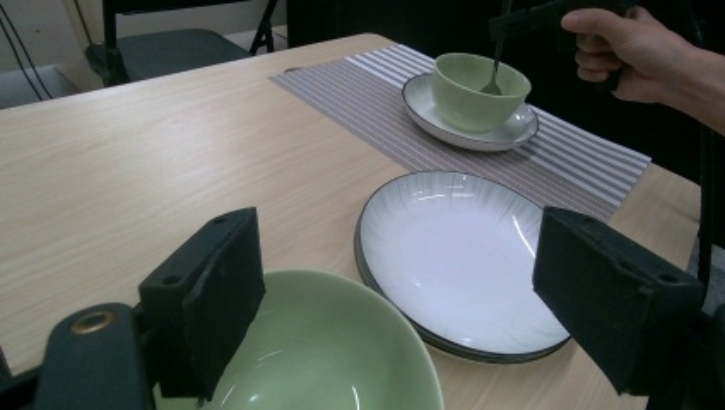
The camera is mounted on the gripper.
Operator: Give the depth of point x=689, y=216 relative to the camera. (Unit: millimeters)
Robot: Measured from the camera, point x=689, y=216 is 425 millimeters away.
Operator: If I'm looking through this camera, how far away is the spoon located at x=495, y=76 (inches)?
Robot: The camera is separated from the spoon located at x=495, y=76 by 19.1 inches.
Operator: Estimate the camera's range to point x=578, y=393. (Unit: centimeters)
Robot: The distance from the camera to point x=578, y=393 is 25.2 centimeters.
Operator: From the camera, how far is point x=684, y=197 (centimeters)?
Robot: Point x=684, y=197 is at a depth of 45.1 centimeters.
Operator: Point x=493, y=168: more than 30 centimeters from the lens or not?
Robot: Yes.
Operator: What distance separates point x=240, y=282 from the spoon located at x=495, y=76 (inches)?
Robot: The 3D distance between point x=240, y=282 and the spoon located at x=495, y=76 comes to 19.1 inches.
